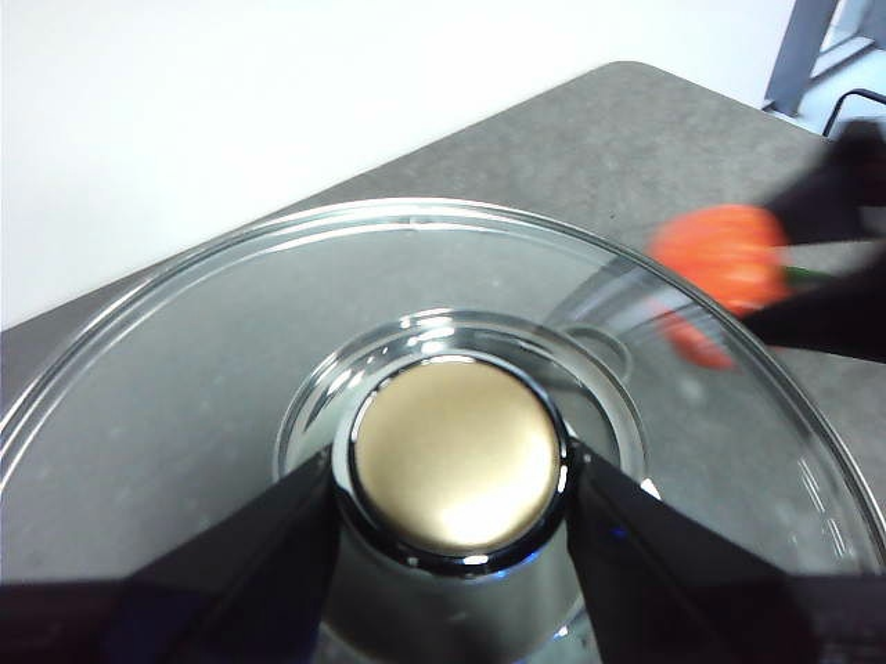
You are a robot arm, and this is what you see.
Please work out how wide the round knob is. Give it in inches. 1.4
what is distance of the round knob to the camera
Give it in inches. 4.2
